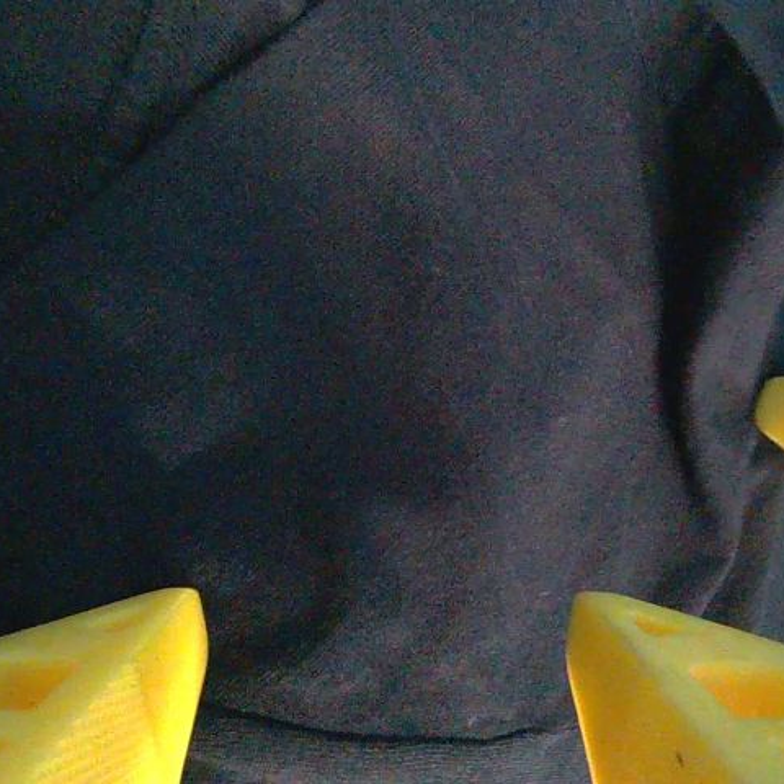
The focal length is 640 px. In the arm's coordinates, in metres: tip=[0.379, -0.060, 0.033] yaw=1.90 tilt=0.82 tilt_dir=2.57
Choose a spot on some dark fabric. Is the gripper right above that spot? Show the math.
Dark fabric: pixel (391, 325)
Spot straight below the gripper: (320, 596)
Gap right in the picture ≈ 0.016 m
Gap up in the picture ≈ 0.046 m
Picture right, in the arm's axes = (cos(yaw), sin(yaw)) = (cos(1.90), sin(1.90)) = (-0.323, 0.946)
Picture up, in the arm's axes = (-sin(yaw), cos(yaw)) = (-0.946, -0.323)
Move = gap right * picture right + gap up * picture up = 0.016 * (-0.323, 0.946) + 0.046 * (-0.946, -0.323) = (-0.049, 0.000) m
New position = tip + move = (0.379, -0.060) + (-0.049, 0.000) = (0.330, -0.060) m
Distance to move = sqrt((-0.049)^2 + 0.000^2) = 0.049 m
Lined up (within 0.02 m)? 0.049 >= 0.02, so no
